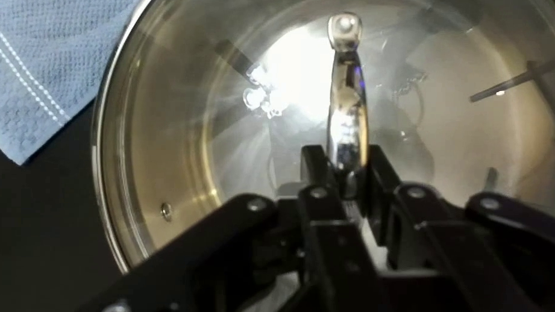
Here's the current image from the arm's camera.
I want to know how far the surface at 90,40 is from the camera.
about 34.3 cm
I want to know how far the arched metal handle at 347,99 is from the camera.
about 16.1 cm
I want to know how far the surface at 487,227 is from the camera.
about 11.9 cm
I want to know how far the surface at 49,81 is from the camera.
about 35.2 cm
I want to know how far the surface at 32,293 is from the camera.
about 36.6 cm
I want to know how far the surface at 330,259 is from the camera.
about 9.3 cm
